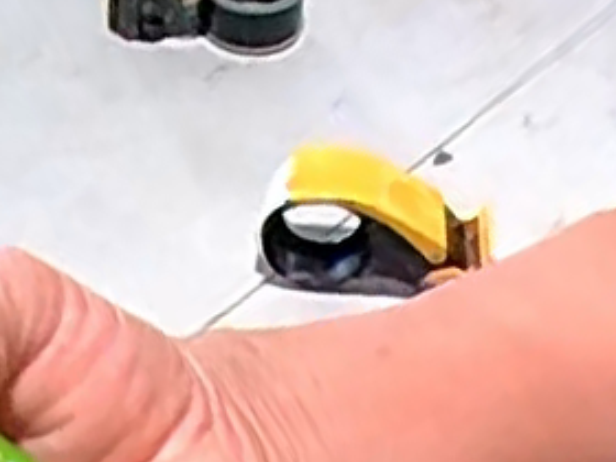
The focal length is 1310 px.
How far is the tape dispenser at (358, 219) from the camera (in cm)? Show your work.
Edge pixels: (262, 216), (490, 234)
Actual size: about 18.0 cm
Size in pixels = sqrt((490 - 262)^2 + (234 - 216)^2) = 229 px
Depth = focal length * actual size / size in pixels = 1310 * 18.0 / 229 = 103.0 cm
